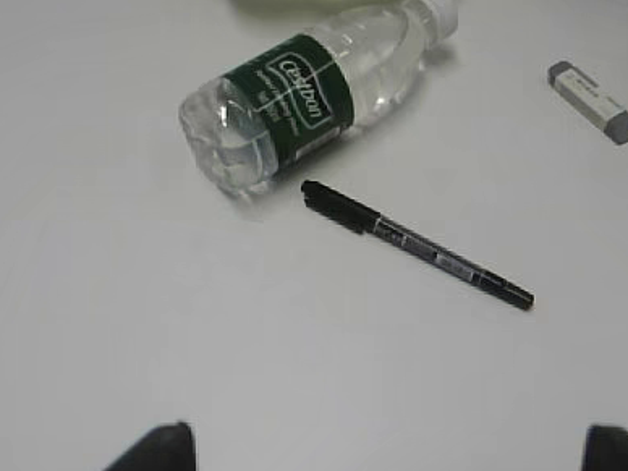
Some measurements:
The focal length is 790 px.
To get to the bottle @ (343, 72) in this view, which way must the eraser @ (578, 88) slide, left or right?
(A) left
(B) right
A
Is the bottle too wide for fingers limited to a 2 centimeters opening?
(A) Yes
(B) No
A
